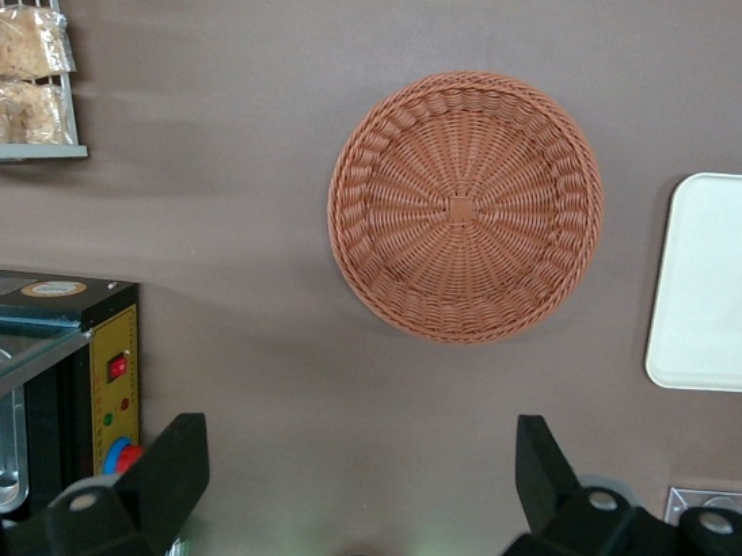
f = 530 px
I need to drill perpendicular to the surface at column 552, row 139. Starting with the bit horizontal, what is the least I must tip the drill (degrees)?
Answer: 31
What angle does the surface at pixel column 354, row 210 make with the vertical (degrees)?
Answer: 39
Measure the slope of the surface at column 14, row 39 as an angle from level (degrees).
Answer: 1
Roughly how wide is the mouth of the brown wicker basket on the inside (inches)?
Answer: 11
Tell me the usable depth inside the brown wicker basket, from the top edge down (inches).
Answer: 2
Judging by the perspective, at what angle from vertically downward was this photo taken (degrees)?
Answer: 15
